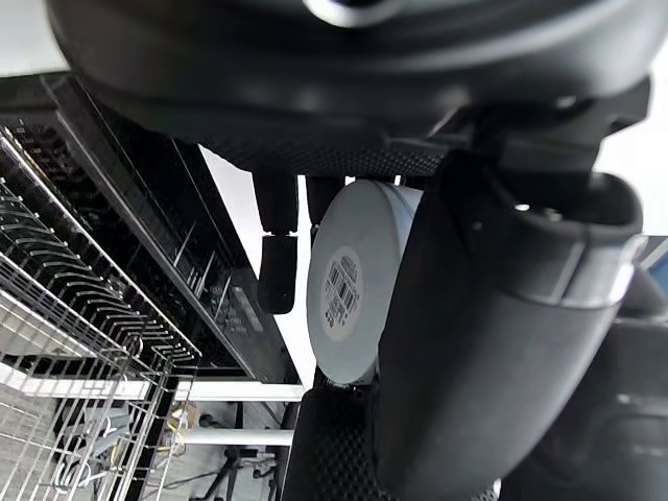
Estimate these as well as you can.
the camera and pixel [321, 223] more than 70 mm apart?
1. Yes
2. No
1
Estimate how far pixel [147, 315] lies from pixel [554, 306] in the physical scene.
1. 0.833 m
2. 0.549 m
2
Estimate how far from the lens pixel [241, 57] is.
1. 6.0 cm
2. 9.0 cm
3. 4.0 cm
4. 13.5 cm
3
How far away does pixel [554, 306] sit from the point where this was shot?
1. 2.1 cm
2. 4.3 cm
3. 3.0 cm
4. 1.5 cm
2
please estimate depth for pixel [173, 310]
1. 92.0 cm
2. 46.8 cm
2
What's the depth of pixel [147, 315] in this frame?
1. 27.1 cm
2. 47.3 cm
2
